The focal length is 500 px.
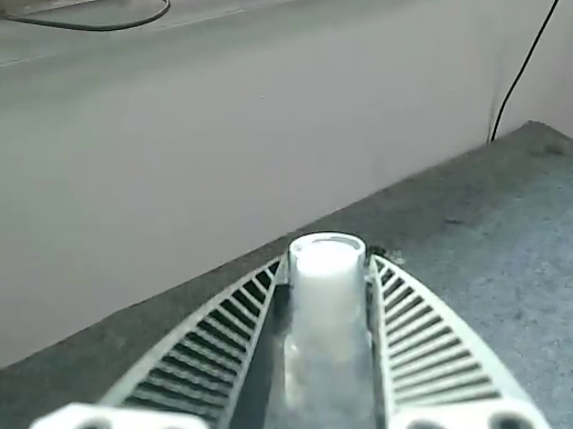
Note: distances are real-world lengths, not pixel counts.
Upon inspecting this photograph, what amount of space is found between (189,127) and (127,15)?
0.121m

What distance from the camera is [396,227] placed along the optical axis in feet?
1.743

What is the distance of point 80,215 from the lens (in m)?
0.415

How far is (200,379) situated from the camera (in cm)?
9.3

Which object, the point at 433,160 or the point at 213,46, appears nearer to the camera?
the point at 213,46

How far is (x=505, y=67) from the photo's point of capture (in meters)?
0.614

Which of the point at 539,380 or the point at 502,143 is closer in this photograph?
the point at 539,380

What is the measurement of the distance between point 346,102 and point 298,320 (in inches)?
16.02

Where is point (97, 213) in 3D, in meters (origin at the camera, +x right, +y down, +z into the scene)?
(-0.155, -0.001, 0.422)

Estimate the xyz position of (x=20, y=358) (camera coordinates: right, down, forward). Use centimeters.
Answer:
(-22.3, 12.1, 44.2)

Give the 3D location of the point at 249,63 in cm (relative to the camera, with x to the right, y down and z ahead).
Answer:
(-3.2, -13.1, 43.3)

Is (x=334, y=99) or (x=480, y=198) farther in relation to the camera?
(x=480, y=198)

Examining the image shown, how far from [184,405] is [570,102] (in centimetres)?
79.7

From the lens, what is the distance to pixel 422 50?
0.530 meters

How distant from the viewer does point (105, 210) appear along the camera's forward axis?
0.424 m

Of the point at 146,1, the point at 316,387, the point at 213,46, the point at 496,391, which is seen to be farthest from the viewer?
the point at 213,46

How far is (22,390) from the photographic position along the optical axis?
415 millimetres

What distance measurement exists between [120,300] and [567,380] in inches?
14.66

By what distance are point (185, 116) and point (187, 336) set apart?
34.5 centimetres

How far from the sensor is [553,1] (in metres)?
0.608

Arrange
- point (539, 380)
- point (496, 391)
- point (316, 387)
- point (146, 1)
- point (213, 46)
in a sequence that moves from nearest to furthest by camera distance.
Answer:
1. point (496, 391)
2. point (316, 387)
3. point (146, 1)
4. point (539, 380)
5. point (213, 46)

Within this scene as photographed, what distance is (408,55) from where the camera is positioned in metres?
0.522

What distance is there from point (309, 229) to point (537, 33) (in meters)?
0.390
